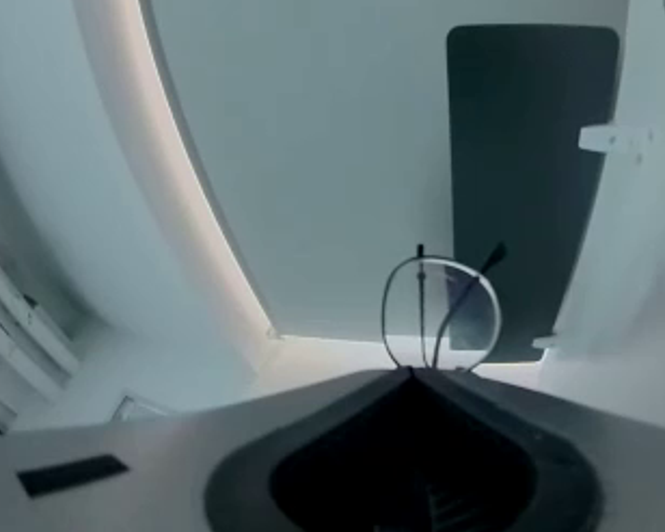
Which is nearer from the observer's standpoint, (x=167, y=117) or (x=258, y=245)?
(x=167, y=117)

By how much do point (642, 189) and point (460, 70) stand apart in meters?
0.290

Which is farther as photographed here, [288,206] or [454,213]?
[288,206]

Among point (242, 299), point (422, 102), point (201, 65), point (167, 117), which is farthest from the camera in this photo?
point (242, 299)

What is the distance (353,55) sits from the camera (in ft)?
1.813

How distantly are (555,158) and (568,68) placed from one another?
0.457 feet

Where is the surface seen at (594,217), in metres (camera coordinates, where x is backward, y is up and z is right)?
(-0.429, 0.069, 0.439)

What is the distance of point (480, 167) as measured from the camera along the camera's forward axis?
43.7 centimetres

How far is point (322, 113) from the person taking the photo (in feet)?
2.156

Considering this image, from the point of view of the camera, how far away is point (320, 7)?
0.512 metres

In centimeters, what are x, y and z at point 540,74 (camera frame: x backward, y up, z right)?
(-31.8, 24.9, 26.6)

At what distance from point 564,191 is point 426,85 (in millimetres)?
330

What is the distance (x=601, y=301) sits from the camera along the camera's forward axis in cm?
41.6

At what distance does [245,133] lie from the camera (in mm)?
757

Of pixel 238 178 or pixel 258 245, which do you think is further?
pixel 258 245

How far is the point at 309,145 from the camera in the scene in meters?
0.720

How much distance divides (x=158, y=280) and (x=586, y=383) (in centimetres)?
117.8

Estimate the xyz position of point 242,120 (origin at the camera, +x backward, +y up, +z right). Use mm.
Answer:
(-735, 335, -225)

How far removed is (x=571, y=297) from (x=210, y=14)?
986 millimetres

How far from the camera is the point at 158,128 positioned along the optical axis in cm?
80.1

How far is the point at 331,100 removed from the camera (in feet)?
2.071

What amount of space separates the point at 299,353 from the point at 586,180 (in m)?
1.073

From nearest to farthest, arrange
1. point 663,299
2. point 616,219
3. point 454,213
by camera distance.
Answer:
point 663,299 → point 616,219 → point 454,213
